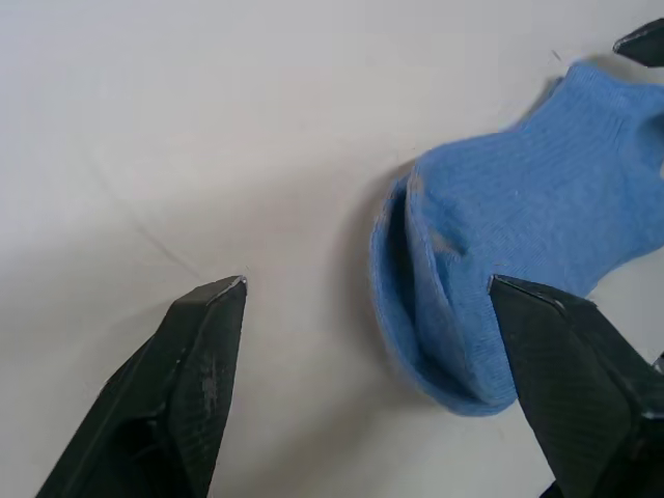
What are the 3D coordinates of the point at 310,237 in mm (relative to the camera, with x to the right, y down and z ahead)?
(-7, -3, 127)

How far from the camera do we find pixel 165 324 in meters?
0.070

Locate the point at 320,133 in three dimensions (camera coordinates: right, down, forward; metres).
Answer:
(-0.004, -0.037, 0.133)

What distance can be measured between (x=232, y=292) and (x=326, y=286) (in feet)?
0.135

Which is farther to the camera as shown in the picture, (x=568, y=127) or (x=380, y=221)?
(x=568, y=127)

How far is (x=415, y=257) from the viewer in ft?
0.402

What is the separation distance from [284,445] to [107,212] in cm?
7.7

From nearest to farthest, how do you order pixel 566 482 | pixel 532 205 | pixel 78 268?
1. pixel 566 482
2. pixel 78 268
3. pixel 532 205

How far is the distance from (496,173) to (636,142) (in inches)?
4.60

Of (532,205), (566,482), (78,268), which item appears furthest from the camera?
(532,205)

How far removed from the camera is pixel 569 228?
178mm

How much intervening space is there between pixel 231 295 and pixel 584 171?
0.614 ft

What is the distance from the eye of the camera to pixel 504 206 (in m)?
0.159

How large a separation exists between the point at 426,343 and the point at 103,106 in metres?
0.114

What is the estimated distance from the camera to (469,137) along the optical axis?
6.57 inches

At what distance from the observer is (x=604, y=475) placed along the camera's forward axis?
2.44 inches

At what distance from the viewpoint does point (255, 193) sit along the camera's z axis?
121 mm

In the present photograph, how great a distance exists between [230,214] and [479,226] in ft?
0.284

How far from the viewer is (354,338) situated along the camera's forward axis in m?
0.128

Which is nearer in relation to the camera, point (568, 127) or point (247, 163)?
point (247, 163)

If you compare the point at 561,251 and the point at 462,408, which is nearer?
the point at 462,408

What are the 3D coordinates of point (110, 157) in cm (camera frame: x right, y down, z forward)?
(-5.7, -2.3, 10.4)

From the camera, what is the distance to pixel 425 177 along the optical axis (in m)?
0.139
